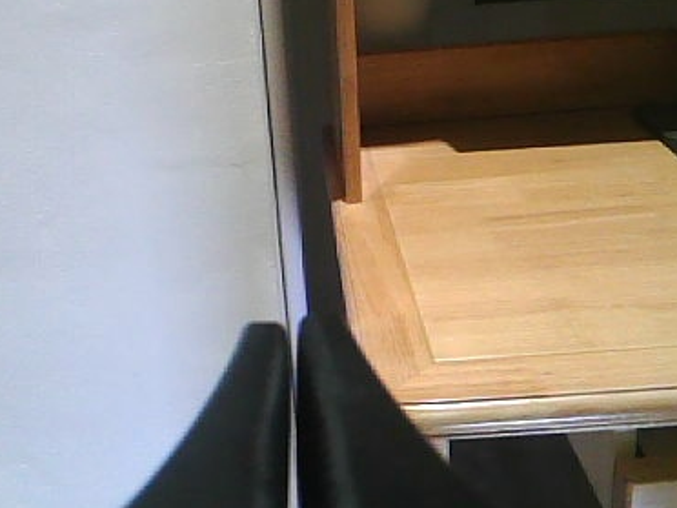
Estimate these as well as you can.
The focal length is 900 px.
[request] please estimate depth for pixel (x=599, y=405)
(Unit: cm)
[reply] About 51.6 cm from the camera.
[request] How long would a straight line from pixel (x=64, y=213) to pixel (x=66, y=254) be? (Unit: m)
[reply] Close to 0.039 m.
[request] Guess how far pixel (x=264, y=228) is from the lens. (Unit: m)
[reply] That's 0.788 m.
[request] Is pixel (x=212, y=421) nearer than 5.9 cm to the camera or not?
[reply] No.
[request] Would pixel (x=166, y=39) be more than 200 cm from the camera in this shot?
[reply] No.
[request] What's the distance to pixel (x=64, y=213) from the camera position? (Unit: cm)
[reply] I'd say 77.5 cm.
